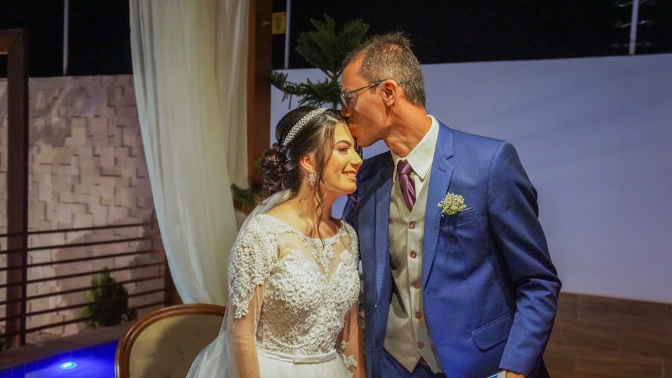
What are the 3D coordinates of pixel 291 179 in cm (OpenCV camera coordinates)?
(-15, -3, 194)

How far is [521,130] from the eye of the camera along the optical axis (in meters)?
3.38

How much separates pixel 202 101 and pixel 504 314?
2.05 meters

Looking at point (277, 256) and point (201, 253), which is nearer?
point (277, 256)

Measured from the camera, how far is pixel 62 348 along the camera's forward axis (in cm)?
389

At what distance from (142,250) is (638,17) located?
4125 millimetres

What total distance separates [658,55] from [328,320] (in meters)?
2.40

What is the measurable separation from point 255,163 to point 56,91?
304cm

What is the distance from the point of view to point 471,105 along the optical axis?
3490 millimetres

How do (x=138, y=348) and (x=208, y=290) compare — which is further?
(x=208, y=290)

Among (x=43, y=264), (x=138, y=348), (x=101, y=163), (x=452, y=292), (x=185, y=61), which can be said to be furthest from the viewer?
(x=101, y=163)

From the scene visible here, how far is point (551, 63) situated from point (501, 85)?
29 cm

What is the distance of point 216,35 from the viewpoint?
3385 millimetres

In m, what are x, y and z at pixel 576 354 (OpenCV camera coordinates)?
(1.42, 0.97, 3.49)

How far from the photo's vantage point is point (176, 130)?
312 cm

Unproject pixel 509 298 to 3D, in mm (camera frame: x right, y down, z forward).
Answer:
(512, 325, 1754)

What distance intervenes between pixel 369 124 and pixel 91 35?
4.11 m

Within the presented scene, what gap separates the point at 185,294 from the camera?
336cm

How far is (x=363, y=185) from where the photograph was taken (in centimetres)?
194

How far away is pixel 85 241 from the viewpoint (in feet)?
18.0

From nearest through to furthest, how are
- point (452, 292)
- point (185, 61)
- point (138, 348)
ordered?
1. point (452, 292)
2. point (138, 348)
3. point (185, 61)

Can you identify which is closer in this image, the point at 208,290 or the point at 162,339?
the point at 162,339

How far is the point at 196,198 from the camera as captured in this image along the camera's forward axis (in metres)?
3.19
